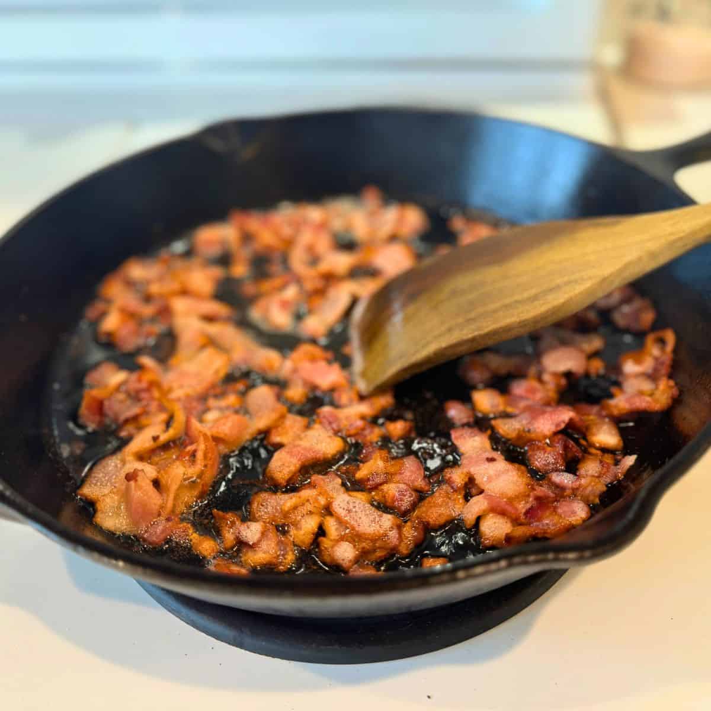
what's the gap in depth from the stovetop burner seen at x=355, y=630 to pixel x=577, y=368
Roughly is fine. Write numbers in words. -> Ten centimetres.
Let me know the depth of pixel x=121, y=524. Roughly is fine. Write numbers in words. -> Forty-nine centimetres.
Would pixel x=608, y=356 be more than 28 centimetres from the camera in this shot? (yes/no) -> Yes.
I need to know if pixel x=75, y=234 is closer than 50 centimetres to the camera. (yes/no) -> No.
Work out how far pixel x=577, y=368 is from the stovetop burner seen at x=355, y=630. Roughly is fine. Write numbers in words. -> Eighteen centimetres.
